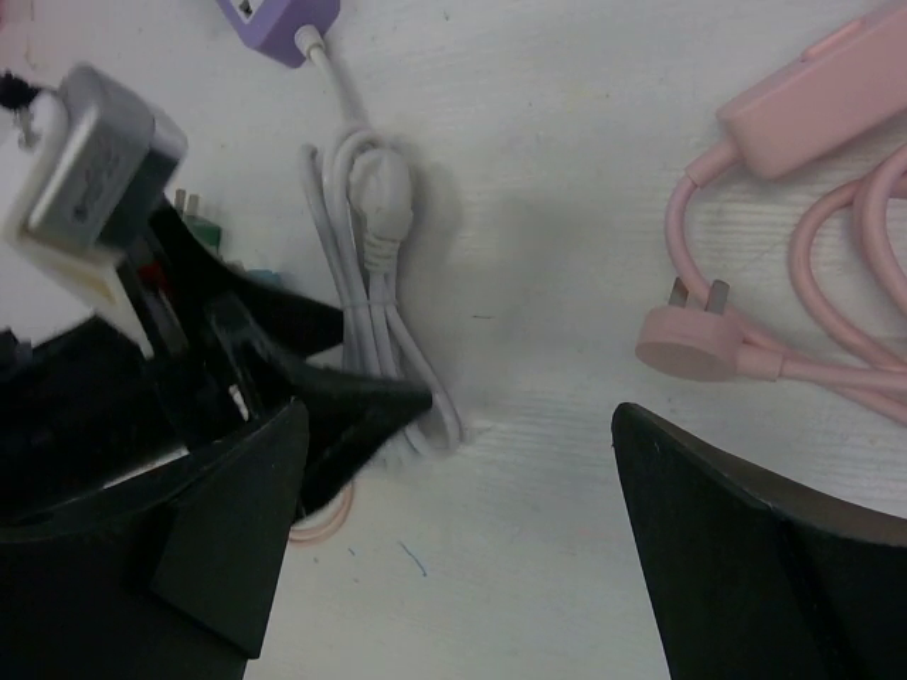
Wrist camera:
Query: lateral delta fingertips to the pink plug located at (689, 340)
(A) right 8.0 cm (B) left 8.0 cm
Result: A
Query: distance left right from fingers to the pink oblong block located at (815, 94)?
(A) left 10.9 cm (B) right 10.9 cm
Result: B
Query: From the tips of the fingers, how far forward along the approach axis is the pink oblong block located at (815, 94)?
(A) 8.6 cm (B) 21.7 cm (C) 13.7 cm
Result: A
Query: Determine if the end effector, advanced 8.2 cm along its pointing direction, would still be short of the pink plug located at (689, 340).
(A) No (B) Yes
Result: A
